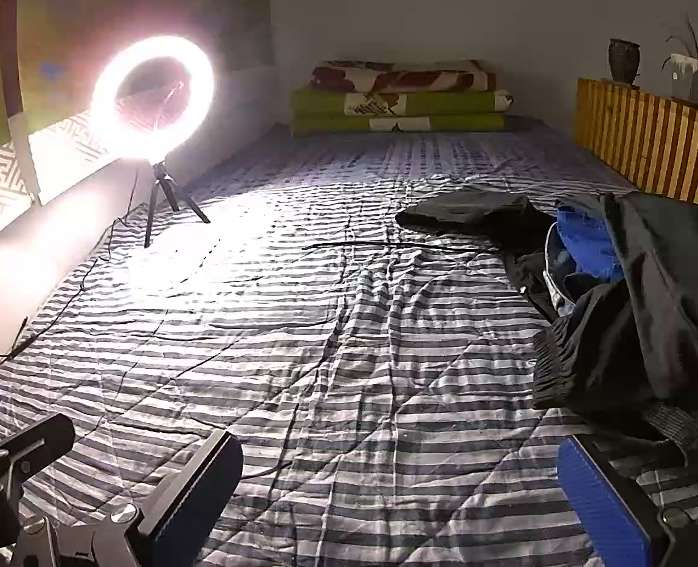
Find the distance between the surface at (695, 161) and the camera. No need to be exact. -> 21 in
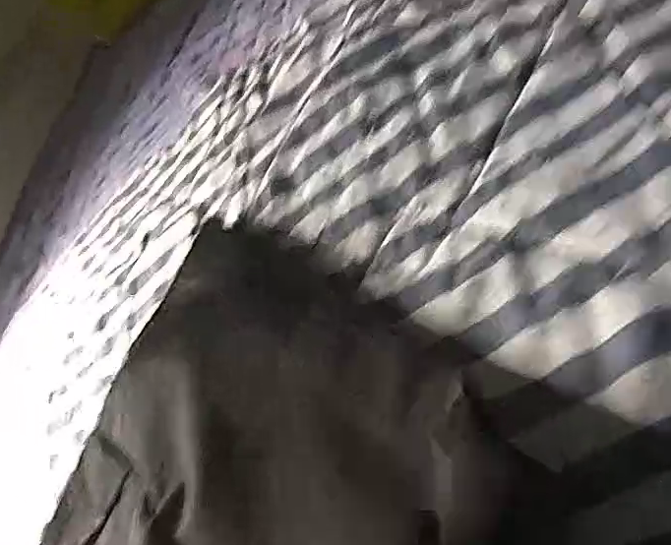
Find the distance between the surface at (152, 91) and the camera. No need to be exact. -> 23 in
